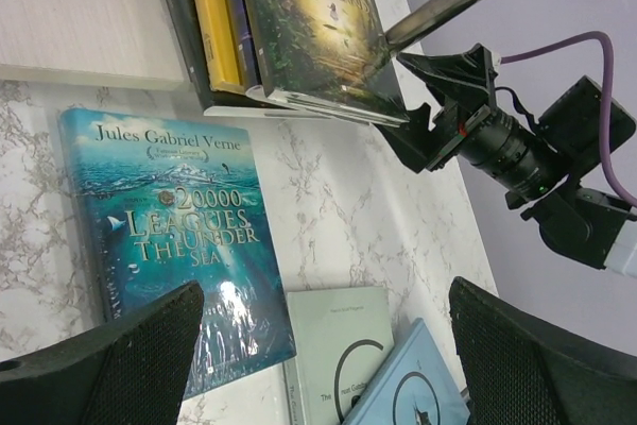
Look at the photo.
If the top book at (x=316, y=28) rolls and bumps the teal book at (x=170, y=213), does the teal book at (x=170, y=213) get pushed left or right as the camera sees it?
Left
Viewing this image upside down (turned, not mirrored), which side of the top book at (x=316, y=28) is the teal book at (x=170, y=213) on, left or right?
Right
